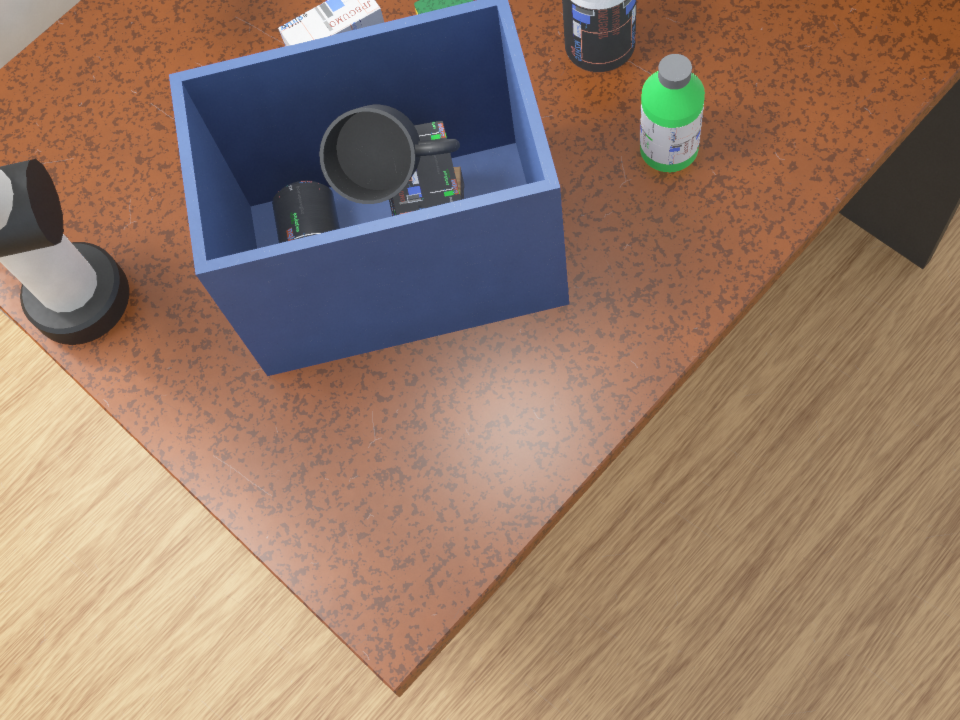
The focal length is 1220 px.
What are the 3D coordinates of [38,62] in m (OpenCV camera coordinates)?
(-0.491, -0.331, 1.353)

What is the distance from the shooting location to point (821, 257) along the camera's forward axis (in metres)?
2.022

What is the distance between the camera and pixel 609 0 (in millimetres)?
1171

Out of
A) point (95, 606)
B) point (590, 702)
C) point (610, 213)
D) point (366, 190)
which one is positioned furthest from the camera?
point (95, 606)

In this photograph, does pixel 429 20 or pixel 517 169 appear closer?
pixel 429 20

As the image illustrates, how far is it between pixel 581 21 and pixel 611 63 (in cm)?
7.3

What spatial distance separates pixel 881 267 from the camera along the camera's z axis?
2004 mm

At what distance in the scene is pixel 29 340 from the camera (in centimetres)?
211.4

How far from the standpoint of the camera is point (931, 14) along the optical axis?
4.128 ft

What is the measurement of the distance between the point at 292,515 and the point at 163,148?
0.437 meters

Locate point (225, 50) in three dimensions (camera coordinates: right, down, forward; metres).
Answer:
(-0.279, -0.339, 1.333)

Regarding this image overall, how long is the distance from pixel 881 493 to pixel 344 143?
1.133 m

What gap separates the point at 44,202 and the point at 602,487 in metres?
1.077

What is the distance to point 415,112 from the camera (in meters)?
1.162

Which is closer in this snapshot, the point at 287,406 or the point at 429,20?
the point at 429,20

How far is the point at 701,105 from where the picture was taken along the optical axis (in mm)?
1136

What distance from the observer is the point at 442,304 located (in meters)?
1.116

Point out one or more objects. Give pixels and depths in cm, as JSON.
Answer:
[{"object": "bottle", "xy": [671, 115], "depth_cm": 113.1}]
